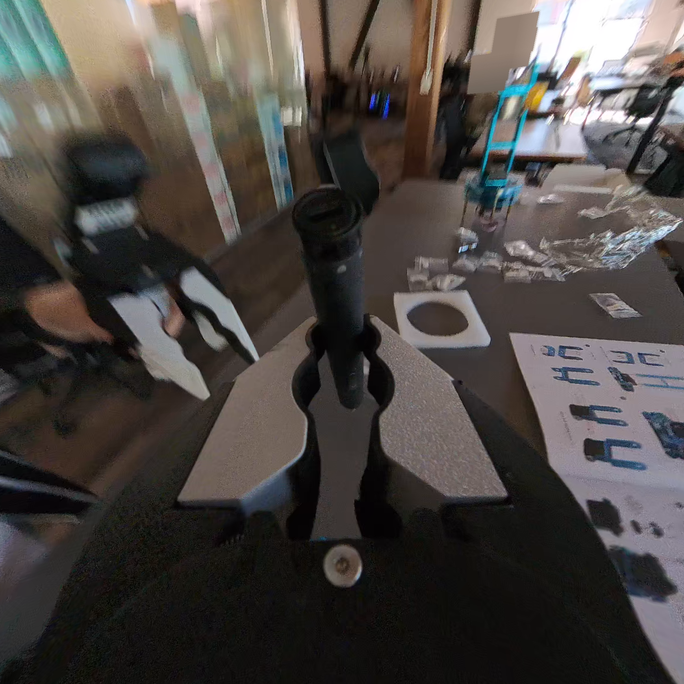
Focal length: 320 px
how far away is the surface at (500, 371) from the black electric screwdriver at (336, 294)
(in m) Answer: Estimated: 0.35 m.
I need to know if the black electric screwdriver at (336, 294) is closer than 0.041 m to the camera. (Y/N) Answer: N
What distance separates the surface at (90, 313) from the surface at (242, 41)? (in m) Answer: They're about 3.79 m apart.
Which object, the surface at (90, 313) or the surface at (201, 233), has more distance to the camera? Answer: My answer is the surface at (201, 233).
What distance separates the surface at (477, 421) from the camera? (in m) Answer: It's about 0.08 m away.
Depth reading at the surface at (500, 371)? (in m) Answer: Somewhere near 0.39 m.
In this picture, how far from the camera is the surface at (242, 41)? (in m) Answer: It's about 2.86 m away.
